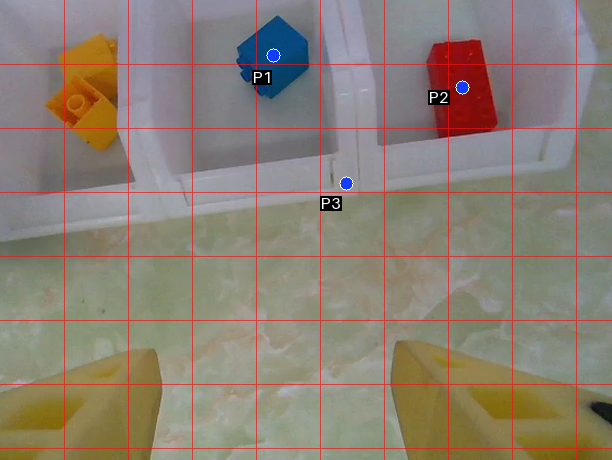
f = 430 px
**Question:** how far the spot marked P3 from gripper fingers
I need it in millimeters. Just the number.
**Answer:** 173

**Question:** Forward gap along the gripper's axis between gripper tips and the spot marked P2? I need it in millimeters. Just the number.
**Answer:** 208

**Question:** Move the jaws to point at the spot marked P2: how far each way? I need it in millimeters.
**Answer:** right 124, up 23

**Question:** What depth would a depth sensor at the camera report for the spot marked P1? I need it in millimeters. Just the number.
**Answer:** 288

